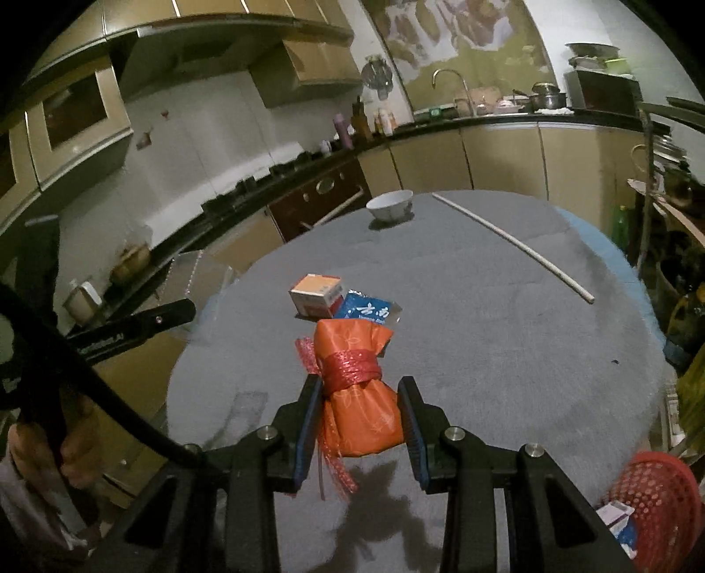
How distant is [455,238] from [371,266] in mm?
166

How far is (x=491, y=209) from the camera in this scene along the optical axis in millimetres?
519

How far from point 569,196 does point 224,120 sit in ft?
6.20

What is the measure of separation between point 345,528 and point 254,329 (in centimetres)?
37.2

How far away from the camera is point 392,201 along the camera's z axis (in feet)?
2.10

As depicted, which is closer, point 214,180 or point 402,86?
point 214,180

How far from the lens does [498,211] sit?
1.642ft

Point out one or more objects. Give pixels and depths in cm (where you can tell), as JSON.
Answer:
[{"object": "red basket", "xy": [657, 506]}, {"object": "long pale stick", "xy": [517, 244], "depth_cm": 38.3}, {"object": "blue packet", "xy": [369, 309], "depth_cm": 32.8}, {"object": "white bowl", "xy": [390, 204]}, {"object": "small box", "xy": [317, 295], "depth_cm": 38.4}]

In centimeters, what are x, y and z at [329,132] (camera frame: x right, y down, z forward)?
(-19.4, -135.0, 174.3)

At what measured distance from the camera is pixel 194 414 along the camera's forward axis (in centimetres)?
34.0

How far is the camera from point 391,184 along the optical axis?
4.723 ft

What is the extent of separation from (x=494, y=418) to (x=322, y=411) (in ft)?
0.57

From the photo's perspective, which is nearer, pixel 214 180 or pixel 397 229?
pixel 397 229

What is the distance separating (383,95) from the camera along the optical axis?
1.56 meters

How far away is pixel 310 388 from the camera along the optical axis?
10.3 cm

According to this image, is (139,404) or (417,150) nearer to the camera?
(139,404)

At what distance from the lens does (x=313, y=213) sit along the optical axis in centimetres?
94.0

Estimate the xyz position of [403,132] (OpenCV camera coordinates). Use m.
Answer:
(0.270, -0.991, 1.257)
